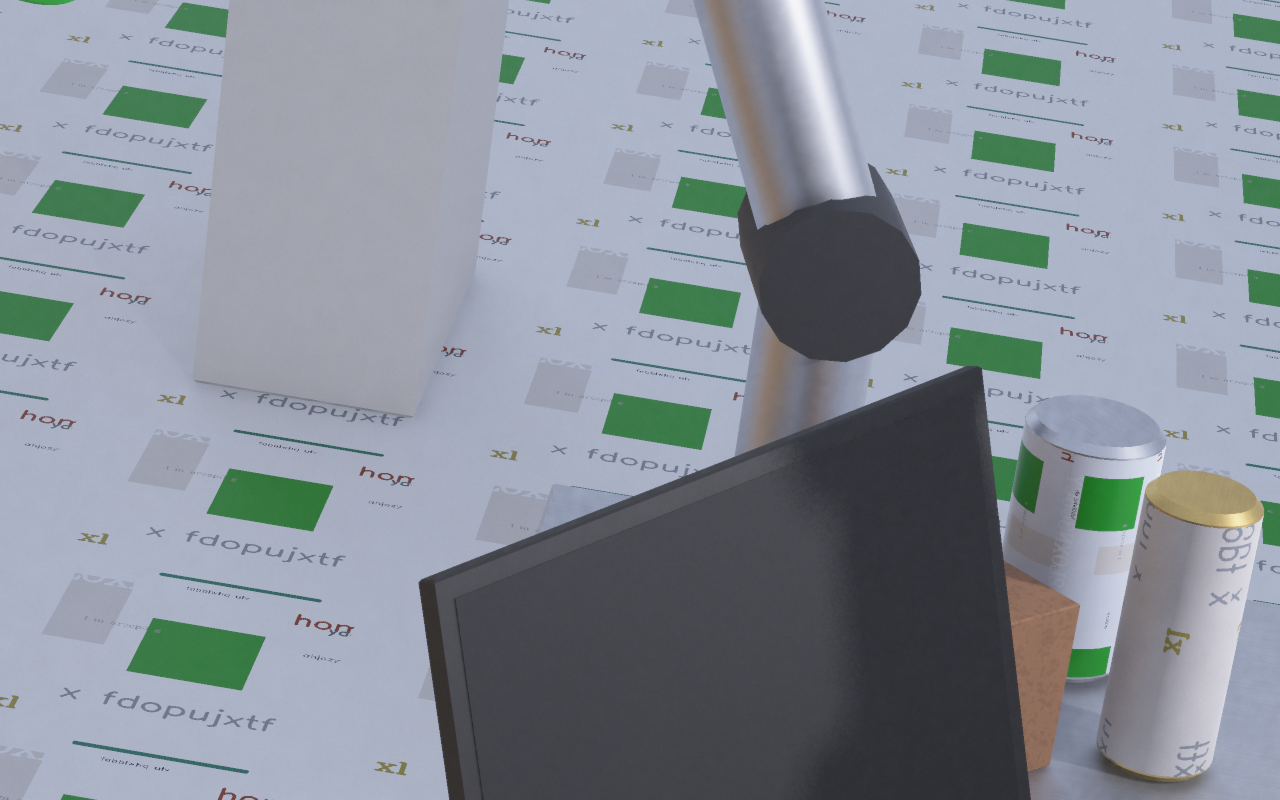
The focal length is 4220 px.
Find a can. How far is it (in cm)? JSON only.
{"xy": [1179, 625], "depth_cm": 186.1}
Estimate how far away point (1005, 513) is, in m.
4.256
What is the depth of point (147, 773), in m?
3.537
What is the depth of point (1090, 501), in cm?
193.4
